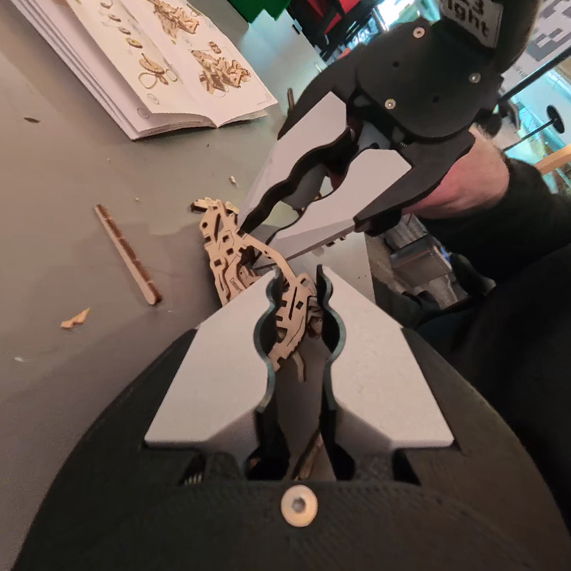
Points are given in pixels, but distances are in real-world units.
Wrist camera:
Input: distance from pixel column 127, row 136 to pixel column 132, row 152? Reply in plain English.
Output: As the crow flies, pixel column 127, row 136 to pixel column 132, row 152 is 0.010 m.
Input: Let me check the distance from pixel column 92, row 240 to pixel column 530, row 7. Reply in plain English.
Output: The Euclidean distance from pixel column 92, row 240 to pixel column 530, row 7 measures 0.213 m.
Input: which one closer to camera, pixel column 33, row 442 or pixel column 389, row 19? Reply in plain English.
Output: Of pixel column 33, row 442 and pixel column 389, row 19, the camera is closer to pixel column 33, row 442.
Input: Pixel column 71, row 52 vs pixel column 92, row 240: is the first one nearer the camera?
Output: no
